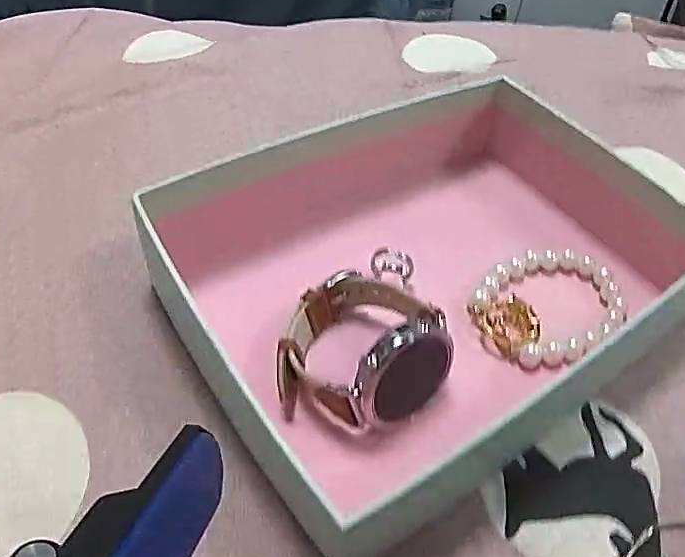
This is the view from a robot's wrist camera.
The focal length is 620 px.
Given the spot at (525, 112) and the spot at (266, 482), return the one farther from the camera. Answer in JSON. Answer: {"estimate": "spot at (525, 112)"}
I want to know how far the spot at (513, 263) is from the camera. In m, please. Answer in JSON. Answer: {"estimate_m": 0.267}
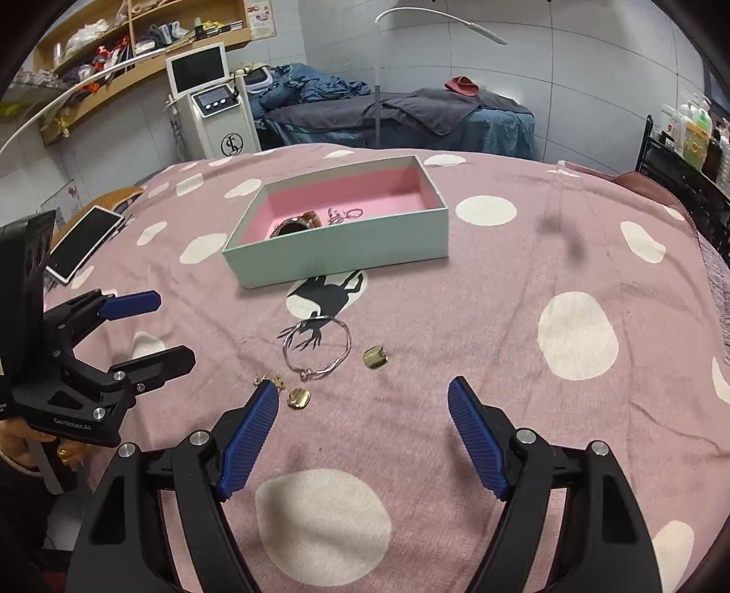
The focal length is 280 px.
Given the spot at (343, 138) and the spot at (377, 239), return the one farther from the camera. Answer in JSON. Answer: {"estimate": "spot at (343, 138)"}
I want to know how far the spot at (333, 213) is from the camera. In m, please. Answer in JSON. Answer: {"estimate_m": 0.325}
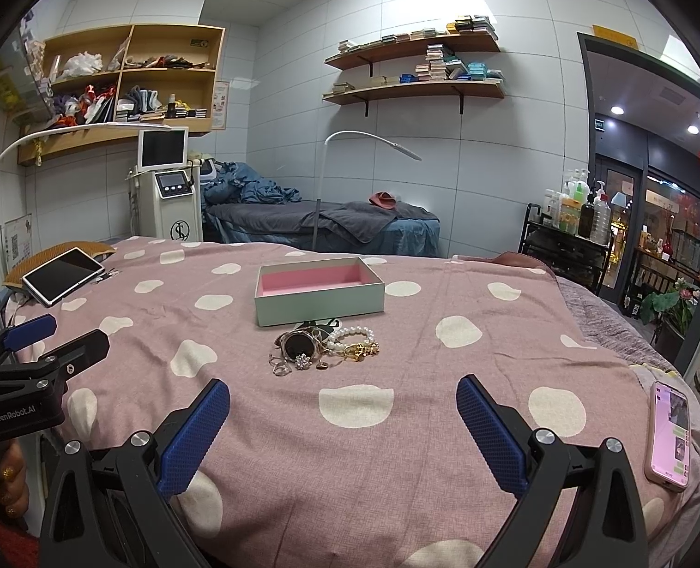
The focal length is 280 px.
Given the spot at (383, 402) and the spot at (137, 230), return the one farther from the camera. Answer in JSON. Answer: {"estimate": "spot at (137, 230)"}
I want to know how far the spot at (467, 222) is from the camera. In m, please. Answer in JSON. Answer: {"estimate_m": 1.483}
